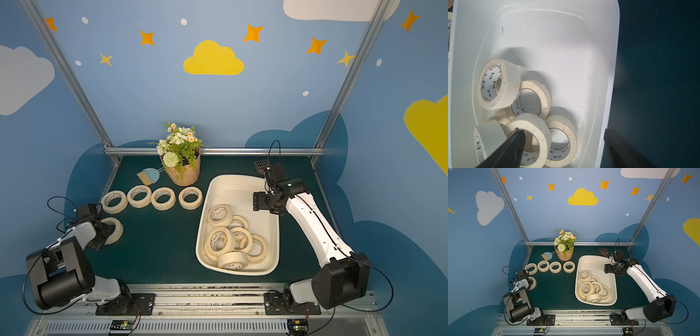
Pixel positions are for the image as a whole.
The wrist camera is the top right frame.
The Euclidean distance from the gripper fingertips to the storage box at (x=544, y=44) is 23.4 cm.
